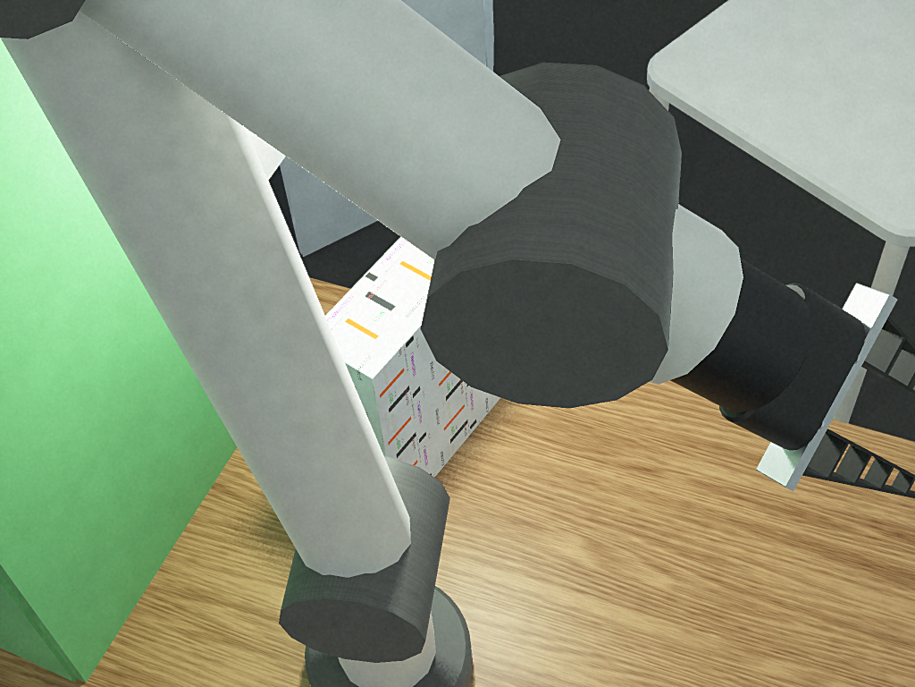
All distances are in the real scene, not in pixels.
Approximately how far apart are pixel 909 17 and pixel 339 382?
1.348 m

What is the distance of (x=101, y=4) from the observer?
452mm

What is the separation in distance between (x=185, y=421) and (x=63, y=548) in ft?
0.491

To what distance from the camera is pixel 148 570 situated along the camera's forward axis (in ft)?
3.459

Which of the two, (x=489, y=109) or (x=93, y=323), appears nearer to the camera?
(x=489, y=109)

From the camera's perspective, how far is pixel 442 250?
504 millimetres

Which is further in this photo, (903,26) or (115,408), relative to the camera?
(903,26)

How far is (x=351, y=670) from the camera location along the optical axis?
3.106ft

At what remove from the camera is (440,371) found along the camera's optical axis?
1011 mm

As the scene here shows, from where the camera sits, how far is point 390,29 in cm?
47.2

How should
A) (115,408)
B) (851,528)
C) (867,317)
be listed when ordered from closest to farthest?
1. (867,317)
2. (115,408)
3. (851,528)

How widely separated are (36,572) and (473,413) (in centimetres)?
38.0

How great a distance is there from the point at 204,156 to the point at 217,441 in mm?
585

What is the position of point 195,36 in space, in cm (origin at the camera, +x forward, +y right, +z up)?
(45.4, -9.0, 10.5)

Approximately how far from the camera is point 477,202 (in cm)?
48.8

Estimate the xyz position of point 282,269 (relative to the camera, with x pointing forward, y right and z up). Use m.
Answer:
(0.615, -0.081, 0.034)

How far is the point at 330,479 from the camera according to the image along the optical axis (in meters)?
0.726

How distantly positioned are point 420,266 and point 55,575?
1.109ft

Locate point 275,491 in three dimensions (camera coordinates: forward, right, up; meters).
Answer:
(0.735, -0.101, -0.082)

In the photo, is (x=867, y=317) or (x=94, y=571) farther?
(x=94, y=571)

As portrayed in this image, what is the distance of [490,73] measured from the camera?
502 mm

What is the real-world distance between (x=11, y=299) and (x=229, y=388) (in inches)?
7.85

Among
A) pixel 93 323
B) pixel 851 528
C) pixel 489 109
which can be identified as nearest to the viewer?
pixel 489 109
